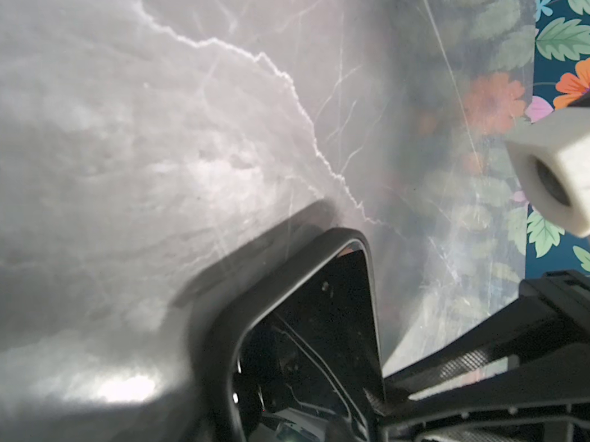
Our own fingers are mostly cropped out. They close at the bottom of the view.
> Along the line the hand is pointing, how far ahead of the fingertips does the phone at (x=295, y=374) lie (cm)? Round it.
2 centimetres
